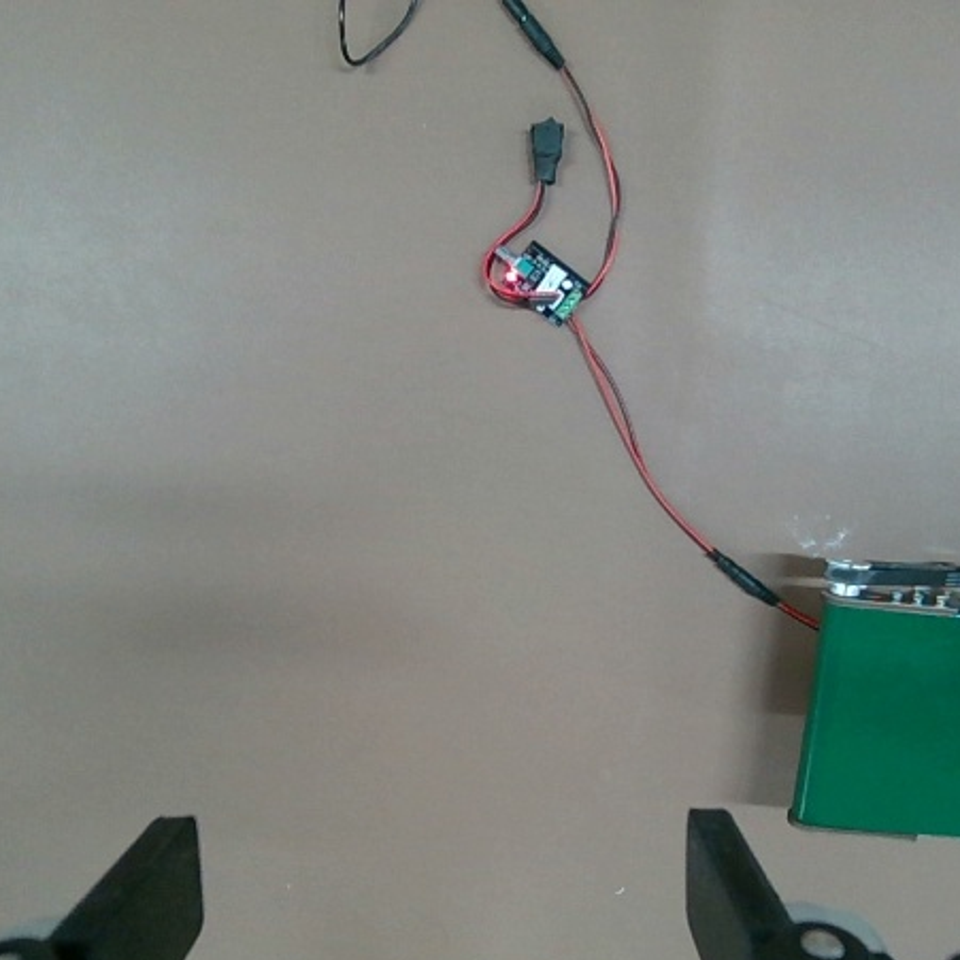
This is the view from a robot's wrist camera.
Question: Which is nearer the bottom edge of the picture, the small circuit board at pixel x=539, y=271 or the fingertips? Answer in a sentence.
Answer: The fingertips are closer to the bottom edge than the small circuit board at pixel x=539, y=271.

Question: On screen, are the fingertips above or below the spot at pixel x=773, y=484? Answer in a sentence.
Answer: In the camera image, the fingertips are below the spot at pixel x=773, y=484.

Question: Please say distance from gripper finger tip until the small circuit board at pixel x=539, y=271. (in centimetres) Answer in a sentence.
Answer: Measured at the fingertips, my distance to the small circuit board at pixel x=539, y=271 is 44.2 cm.

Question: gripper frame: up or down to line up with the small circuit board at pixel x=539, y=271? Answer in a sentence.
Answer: To aim directly at the small circuit board at pixel x=539, y=271, the end effector must shift, in its own frame, up.

